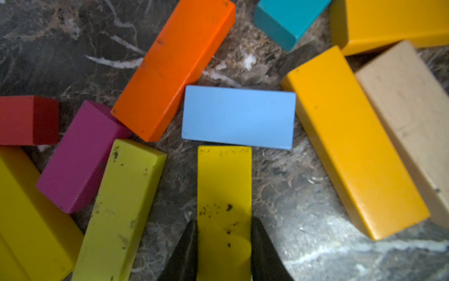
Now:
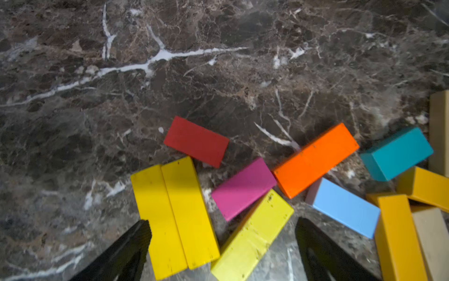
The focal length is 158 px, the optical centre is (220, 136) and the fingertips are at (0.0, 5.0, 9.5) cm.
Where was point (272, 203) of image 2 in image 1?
[121, 160]
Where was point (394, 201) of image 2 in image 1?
[316, 66]
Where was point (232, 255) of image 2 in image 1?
[89, 256]
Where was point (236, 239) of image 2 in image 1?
[87, 233]
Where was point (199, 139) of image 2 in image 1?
out of view
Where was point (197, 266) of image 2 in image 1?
out of view
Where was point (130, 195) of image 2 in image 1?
out of view
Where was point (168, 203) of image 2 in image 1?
out of view
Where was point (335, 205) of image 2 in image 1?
[216, 121]
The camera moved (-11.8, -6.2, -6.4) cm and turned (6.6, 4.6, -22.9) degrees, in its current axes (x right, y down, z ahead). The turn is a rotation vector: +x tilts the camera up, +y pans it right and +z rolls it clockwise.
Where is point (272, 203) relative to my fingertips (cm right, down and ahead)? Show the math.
Match in image 1: (121, 160)
Lens distortion: small
Corrected for the turn = (121, 160) rotated by (-6.6, -4.6, 22.9) degrees = (96, 134)
Parallax in x = 96 − 272 = -176 px
Pixels from centre = 96 − 220 = -124 px
Depth = (focal length × move right − pixels from centre × move ahead) / parallax = (158 × (-11.8) − (-124) × (-6.4)) / (-176) = (-1864.4 − 793.6) / (-176) = -2658 / (-176) = 15.1 cm
Right of the camera ≈ 5.0 cm
Down from the camera ≈ 6.0 cm
Offset = (right, down, depth) − fingertips = (5.0, 6.0, 15.1) − (0.0, 5.0, 9.5) = (5.0, 1.0, 5.6) cm
Between the fingers? no
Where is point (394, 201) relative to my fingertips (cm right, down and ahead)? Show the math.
Match in image 1: (316, 66)
Lens distortion: small
Corrected for the turn = (316, 66) rotated by (-6.6, -4.6, 22.9) degrees = (312, 126)
Parallax in x = 312 − 394 = -82 px
Pixels from centre = 312 − 220 = 92 px
Depth = (focal length × move right − pixels from centre × move ahead) / parallax = (158 × (-11.8) − 92 × (-6.4)) / (-82) = (-1864.4 − (-588.8)) / (-82) = -1275.6 / (-82) = 15.6 cm
Right of the camera ≈ 17.3 cm
Down from the camera ≈ 6.0 cm
Offset = (right, down, depth) − fingertips = (17.3, 6.0, 15.6) − (0.0, 5.0, 9.5) = (17.3, 1.0, 6.1) cm
Between the fingers? no
